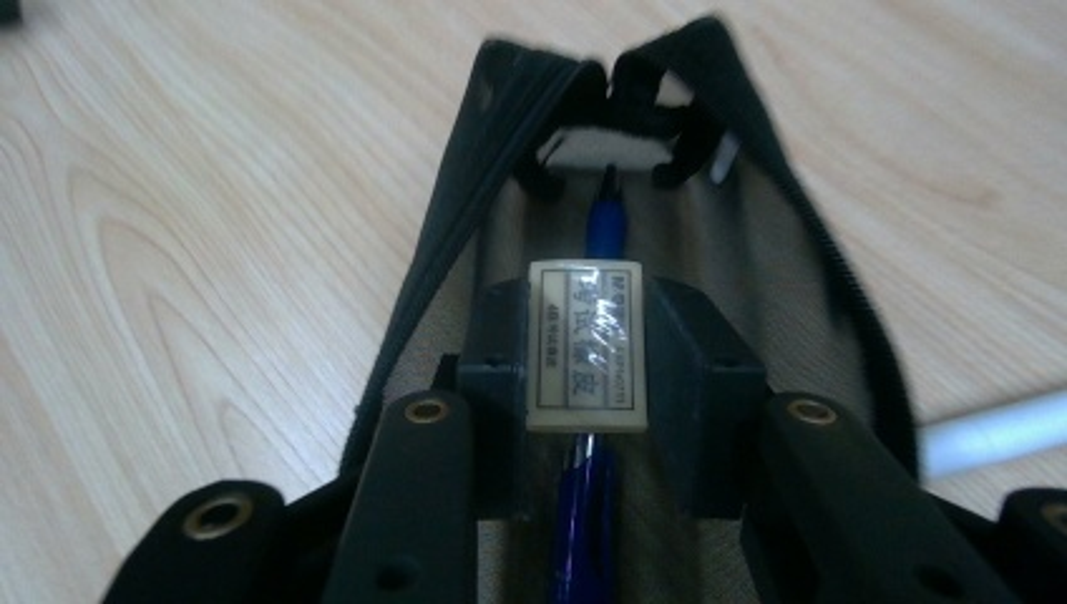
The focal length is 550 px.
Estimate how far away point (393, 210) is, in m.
0.19
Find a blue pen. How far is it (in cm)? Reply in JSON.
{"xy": [605, 217], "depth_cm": 17.2}
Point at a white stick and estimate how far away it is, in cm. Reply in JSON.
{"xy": [995, 431], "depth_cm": 14.1}
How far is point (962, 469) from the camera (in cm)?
14.4
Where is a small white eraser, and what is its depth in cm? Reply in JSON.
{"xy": [587, 330], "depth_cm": 10.4}
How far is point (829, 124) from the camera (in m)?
0.19
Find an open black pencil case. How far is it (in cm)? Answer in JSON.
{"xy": [479, 190], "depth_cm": 11.3}
